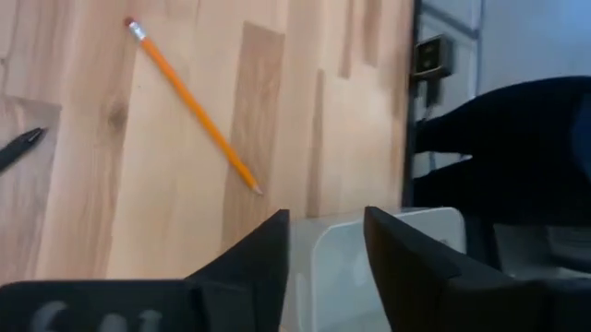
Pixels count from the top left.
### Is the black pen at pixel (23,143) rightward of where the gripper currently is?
No.

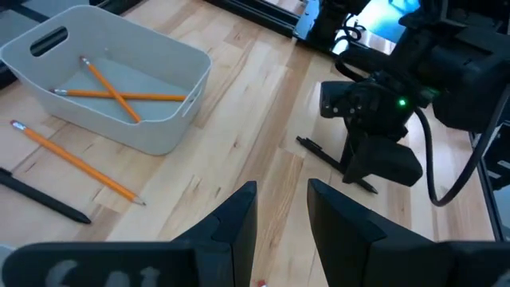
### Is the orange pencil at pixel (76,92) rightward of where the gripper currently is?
No.

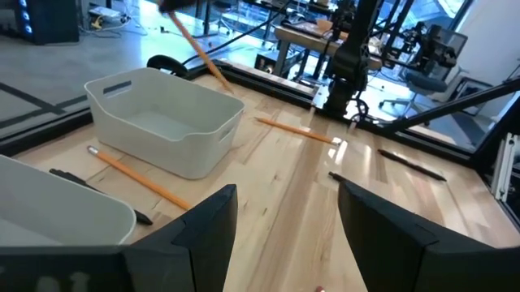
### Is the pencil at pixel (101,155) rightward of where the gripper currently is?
No.

